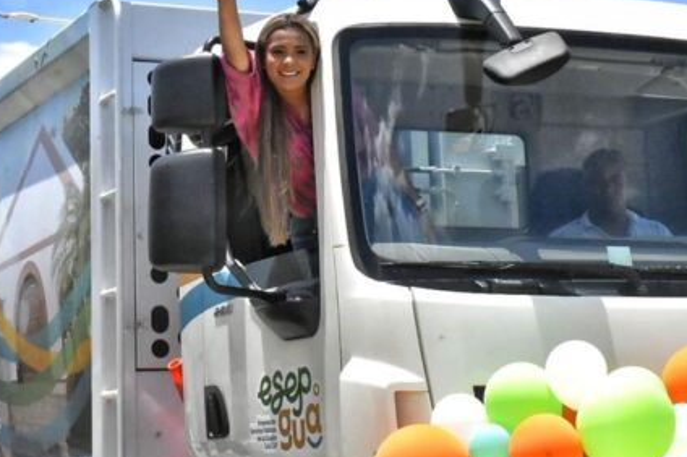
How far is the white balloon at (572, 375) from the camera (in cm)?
352.0
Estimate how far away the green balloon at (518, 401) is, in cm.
348.6
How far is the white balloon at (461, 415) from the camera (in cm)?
350.0
